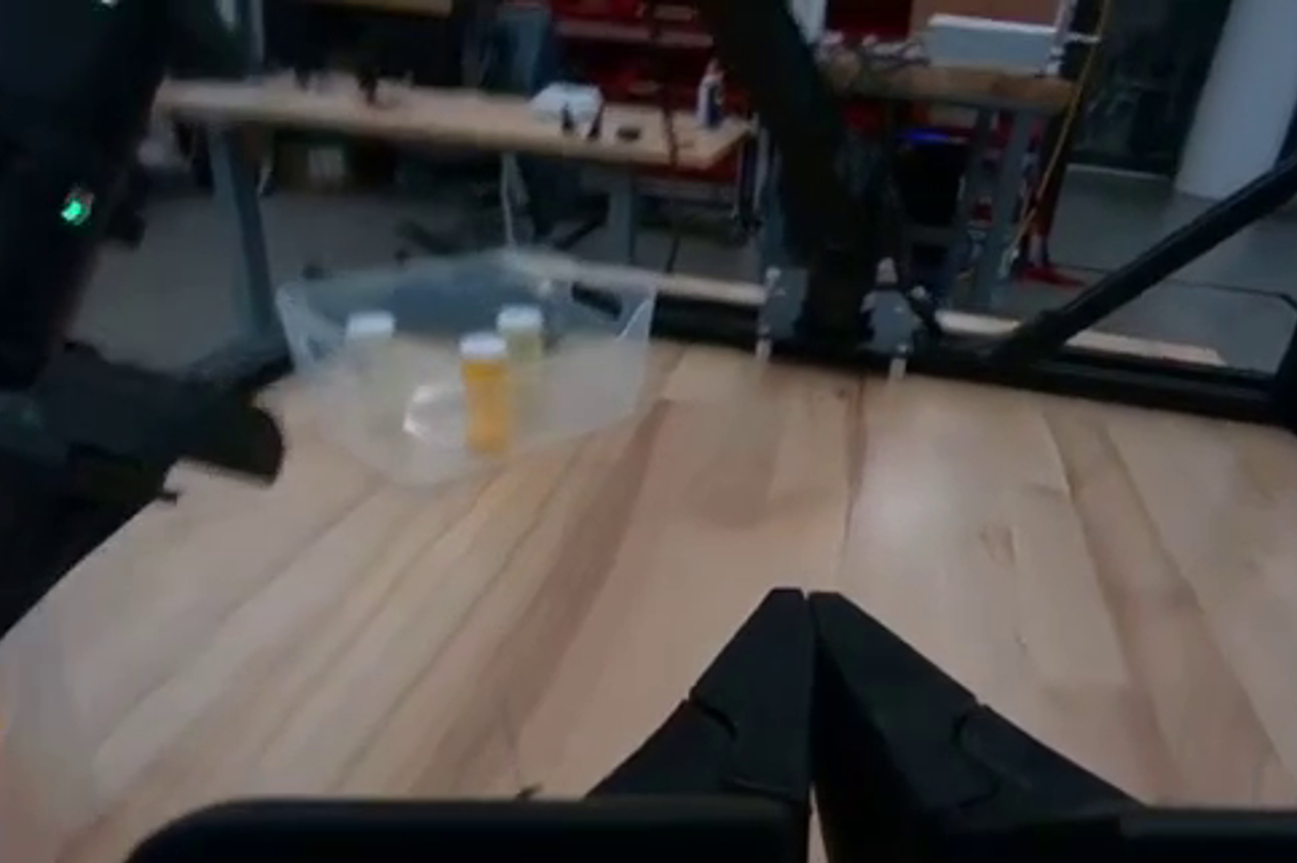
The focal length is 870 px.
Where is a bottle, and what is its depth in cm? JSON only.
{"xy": [486, 376], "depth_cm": 49.0}
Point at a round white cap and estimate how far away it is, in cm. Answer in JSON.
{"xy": [523, 317], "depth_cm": 53.5}
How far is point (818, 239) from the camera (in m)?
0.66
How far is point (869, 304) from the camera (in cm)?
69.1
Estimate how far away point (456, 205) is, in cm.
371.9
